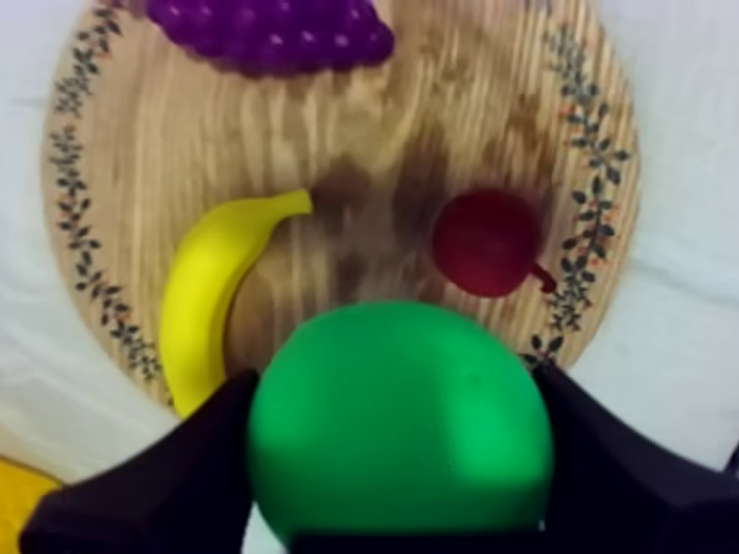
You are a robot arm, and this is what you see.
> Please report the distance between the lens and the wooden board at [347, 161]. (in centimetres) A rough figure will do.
around 29 cm
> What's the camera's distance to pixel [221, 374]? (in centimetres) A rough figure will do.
around 30 cm
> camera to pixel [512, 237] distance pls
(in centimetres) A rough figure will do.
around 25 cm
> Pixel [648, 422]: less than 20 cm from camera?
no
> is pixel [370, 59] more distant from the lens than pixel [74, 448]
no
